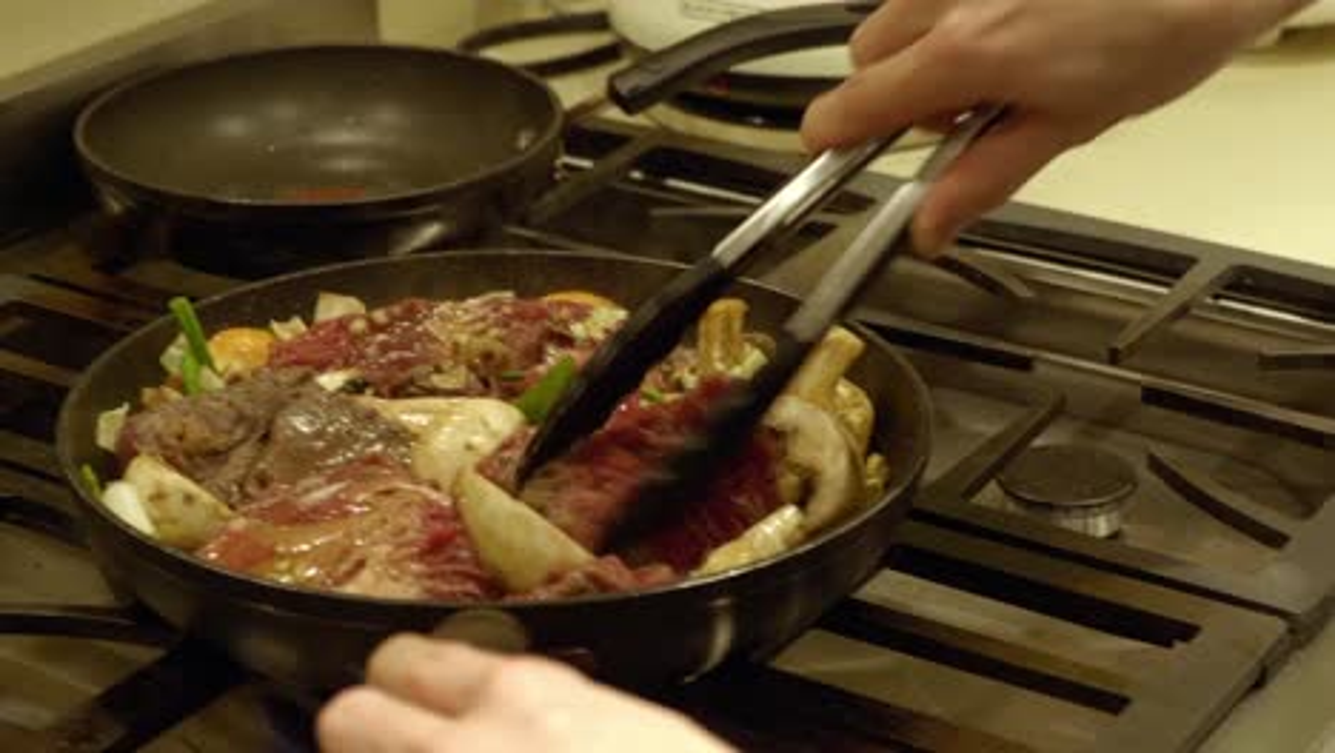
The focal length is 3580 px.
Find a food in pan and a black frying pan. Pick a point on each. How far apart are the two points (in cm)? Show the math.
Food in pan: at (452, 440), depth: about 128.2 cm
Black frying pan: at (554, 628), depth: about 114.3 cm
Gap across the image: about 7.1 cm
Depth gap = 128.2 - 114.3 = 13.9 cm
Distance = sqrt(gap across the image^2 + depth gap^2) = sqrt(7.1^2 + 13.9^2) = 15.6 cm
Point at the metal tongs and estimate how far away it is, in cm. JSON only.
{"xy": [706, 289], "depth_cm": 121.7}
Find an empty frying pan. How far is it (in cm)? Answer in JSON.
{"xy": [326, 144], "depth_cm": 162.4}
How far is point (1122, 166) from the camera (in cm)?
170.2
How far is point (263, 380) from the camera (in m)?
1.326
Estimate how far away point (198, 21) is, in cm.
166.3
